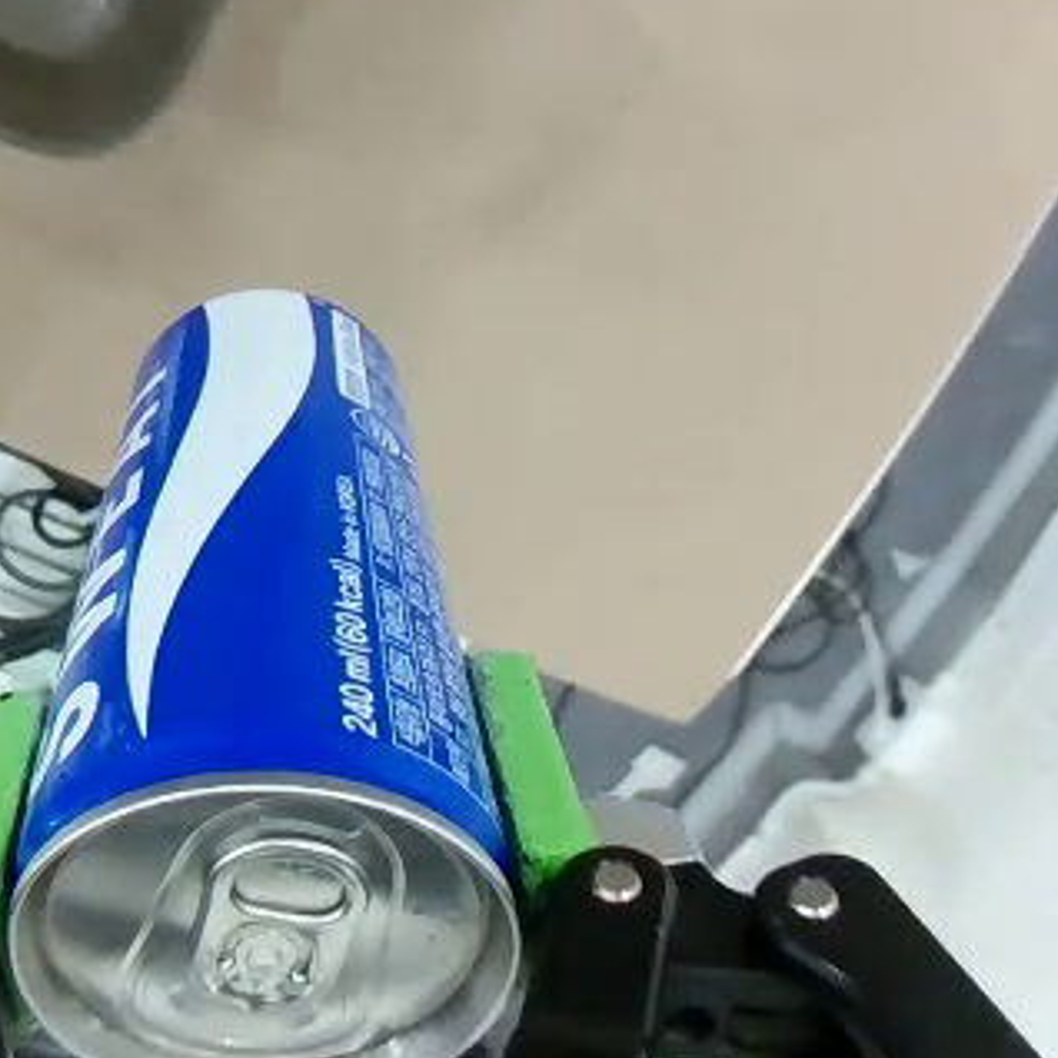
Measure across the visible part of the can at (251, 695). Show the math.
Real span: about 4.4 cm
Endpoints: (54, 695), (474, 695)
Span in pixels = 474 - 54 = 420 px
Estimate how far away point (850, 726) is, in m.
1.871
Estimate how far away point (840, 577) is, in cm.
181.1
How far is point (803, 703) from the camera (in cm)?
189.3
